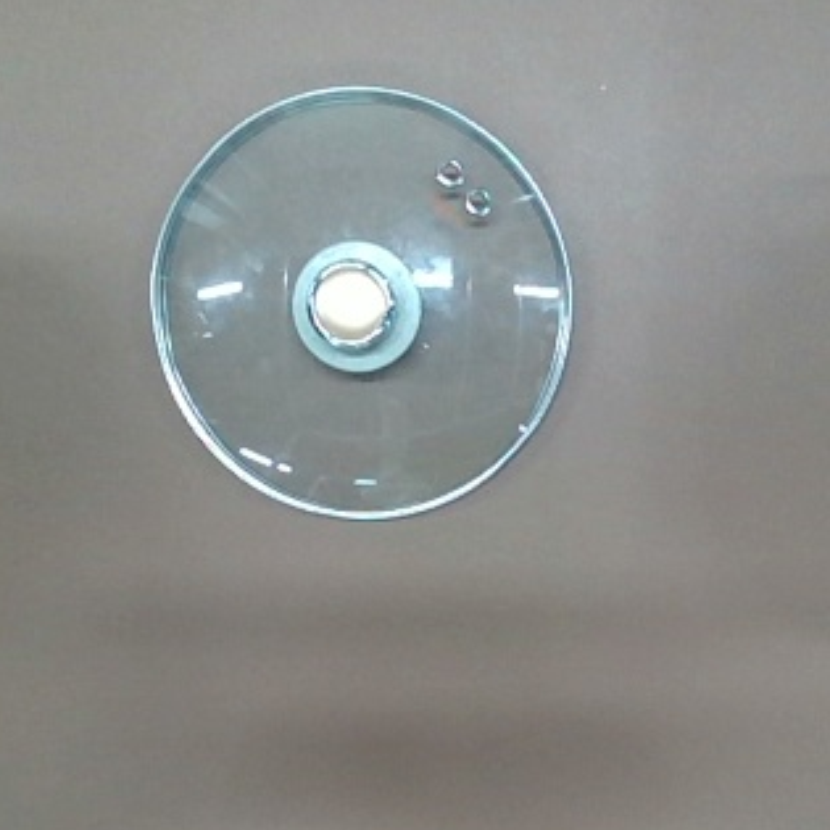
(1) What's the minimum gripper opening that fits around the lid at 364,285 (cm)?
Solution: approximately 23.7 cm
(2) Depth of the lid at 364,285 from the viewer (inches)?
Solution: approximately 20.9 in
